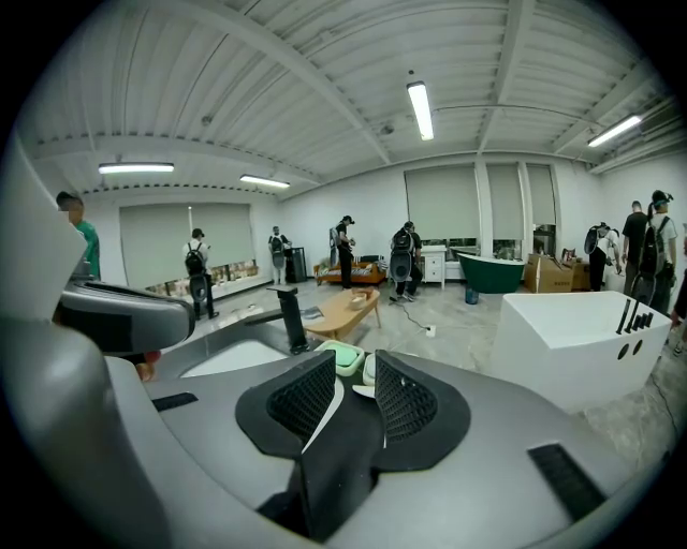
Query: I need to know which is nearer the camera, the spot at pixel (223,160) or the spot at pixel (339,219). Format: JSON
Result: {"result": "spot at pixel (223,160)"}
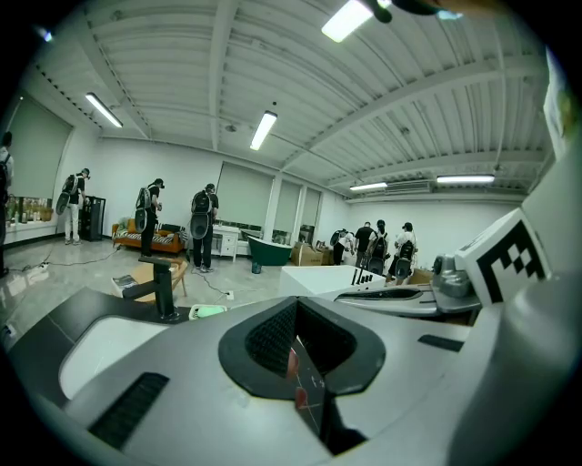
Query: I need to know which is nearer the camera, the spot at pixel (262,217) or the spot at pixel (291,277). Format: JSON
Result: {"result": "spot at pixel (291,277)"}
